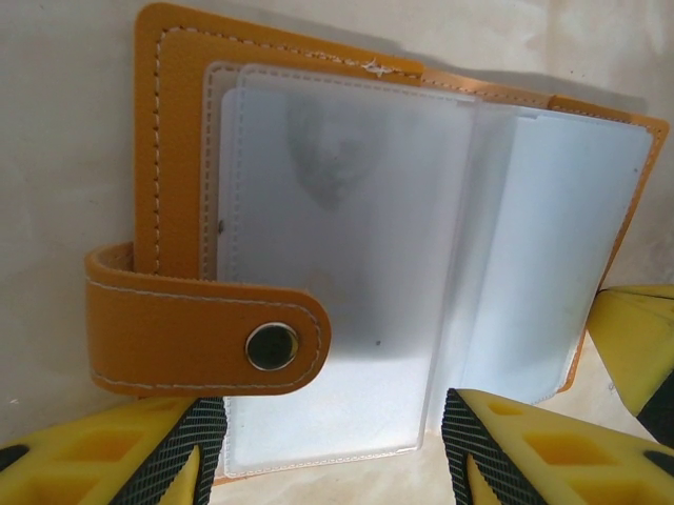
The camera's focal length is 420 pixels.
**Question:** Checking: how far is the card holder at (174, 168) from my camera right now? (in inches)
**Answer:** 3.0 in from the camera.

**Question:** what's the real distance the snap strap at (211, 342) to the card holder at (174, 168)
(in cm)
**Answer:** Around 3.2 cm.

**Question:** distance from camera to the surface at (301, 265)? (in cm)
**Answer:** Roughly 9.0 cm.

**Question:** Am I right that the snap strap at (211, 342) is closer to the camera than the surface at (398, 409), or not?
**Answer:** Yep

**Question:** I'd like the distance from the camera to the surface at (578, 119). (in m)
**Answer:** Roughly 0.110 m from the viewpoint.

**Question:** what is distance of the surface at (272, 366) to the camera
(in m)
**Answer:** About 0.073 m.

